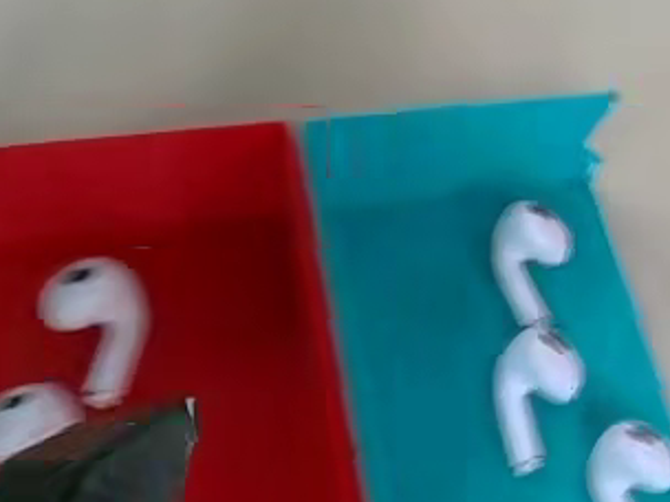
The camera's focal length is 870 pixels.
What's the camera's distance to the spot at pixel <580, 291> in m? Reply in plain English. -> 0.226 metres from the camera.
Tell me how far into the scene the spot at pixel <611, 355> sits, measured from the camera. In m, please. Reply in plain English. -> 0.215 metres or so.
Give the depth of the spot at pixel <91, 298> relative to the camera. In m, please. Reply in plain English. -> The camera is 0.213 metres from the spot at pixel <91, 298>.
